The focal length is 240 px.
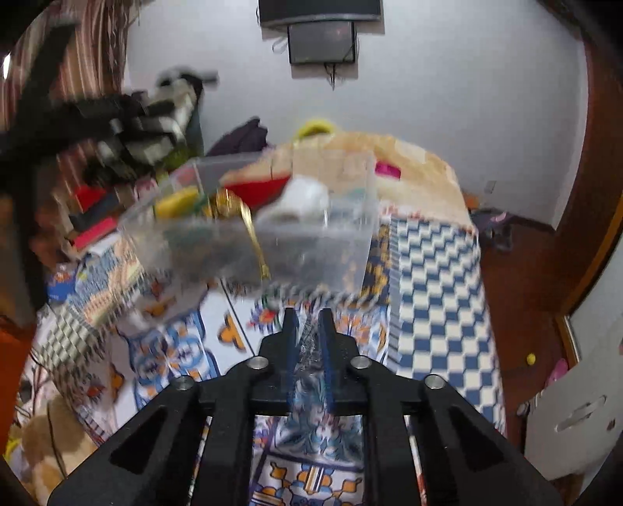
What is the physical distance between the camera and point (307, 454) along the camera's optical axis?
11.5cm

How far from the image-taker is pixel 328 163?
0.282 m

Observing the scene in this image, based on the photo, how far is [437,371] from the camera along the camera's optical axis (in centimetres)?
14.7

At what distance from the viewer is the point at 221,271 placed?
0.733 ft

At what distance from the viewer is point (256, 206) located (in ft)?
0.626

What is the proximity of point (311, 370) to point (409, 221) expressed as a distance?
0.719 ft

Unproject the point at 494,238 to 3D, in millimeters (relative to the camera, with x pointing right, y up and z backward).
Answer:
(1188, 126, -1157)

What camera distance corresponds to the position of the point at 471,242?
26.3 centimetres

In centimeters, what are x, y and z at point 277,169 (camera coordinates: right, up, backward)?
(-3.6, 11.7, -30.0)

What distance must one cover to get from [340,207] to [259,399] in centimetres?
28.1

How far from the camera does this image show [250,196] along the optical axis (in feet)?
0.637

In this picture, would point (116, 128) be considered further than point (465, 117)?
No

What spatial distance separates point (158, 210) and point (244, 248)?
137 mm

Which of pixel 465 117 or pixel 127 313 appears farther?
pixel 465 117

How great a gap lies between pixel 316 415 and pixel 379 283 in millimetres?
130

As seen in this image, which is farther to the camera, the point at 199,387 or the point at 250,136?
the point at 250,136

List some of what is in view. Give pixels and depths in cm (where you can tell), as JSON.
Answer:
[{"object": "patterned bedcover", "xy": [187, 350], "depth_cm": 17.6}, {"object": "clear plastic box", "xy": [272, 217]}]

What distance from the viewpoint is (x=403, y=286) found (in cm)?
21.1
